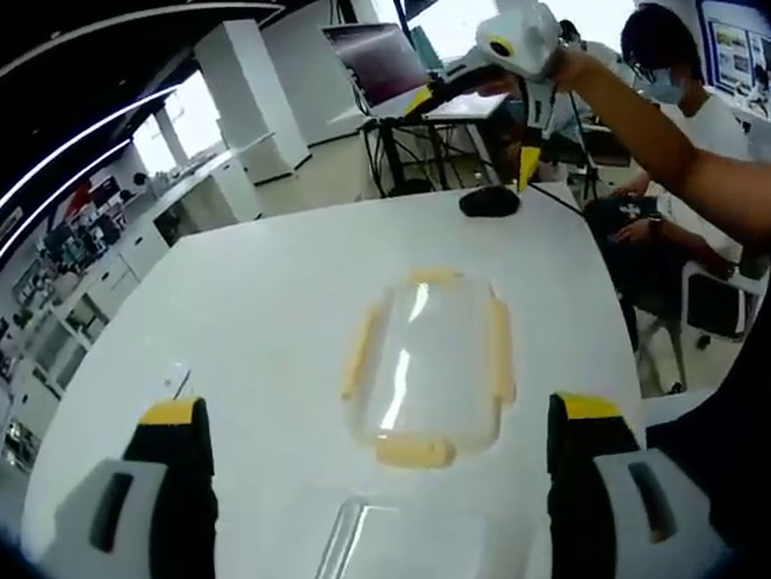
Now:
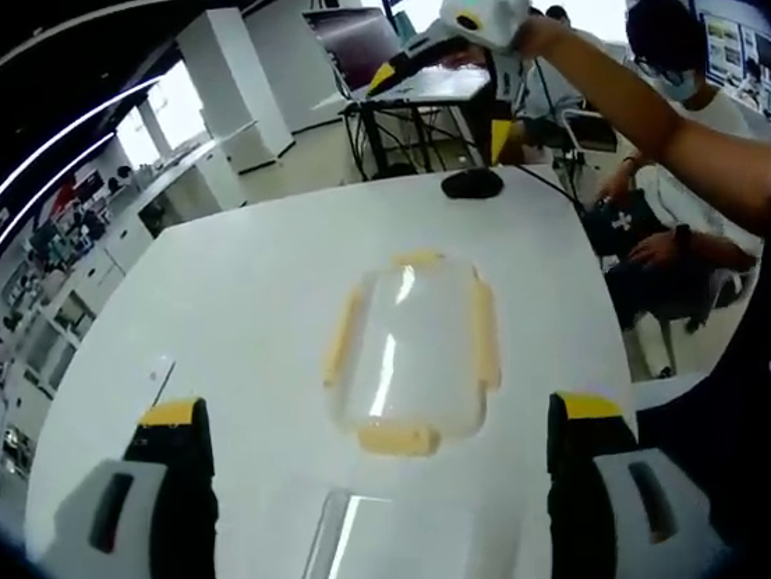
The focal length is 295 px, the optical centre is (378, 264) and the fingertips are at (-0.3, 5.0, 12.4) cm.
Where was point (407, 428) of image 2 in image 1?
[423, 441]
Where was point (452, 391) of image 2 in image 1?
[467, 406]
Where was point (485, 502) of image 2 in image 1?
[498, 513]
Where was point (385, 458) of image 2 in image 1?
[401, 470]
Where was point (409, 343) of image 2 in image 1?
[423, 359]
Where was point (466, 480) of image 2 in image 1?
[479, 492]
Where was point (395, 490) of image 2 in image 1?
[410, 500]
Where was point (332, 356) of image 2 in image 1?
[351, 369]
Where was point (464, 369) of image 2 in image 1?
[480, 385]
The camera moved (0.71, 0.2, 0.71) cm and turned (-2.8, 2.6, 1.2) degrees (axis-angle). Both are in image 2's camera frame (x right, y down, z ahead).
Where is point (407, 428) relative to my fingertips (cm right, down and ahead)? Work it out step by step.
Match in image 1: (423, 441)
Lens distortion: too large to triangulate
Depth ≈ 21.9 cm
Right of the camera ≈ 2.4 cm
Down from the camera ≈ 13.7 cm
From the fingertips = (right, down, depth) - fingertips = (2.4, 13.7, 21.9) - (-0.3, 5.0, 12.4) = (2.7, 8.7, 9.5) cm
Between the fingers? no
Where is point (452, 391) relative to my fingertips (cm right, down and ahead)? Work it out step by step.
Match in image 1: (467, 406)
Lens distortion: too large to triangulate
Depth ≈ 23.4 cm
Right of the camera ≈ 6.4 cm
Down from the camera ≈ 11.0 cm
From the fingertips = (right, down, depth) - fingertips = (6.4, 11.0, 23.4) - (-0.3, 5.0, 12.4) = (6.7, 6.0, 11.0) cm
Between the fingers? no
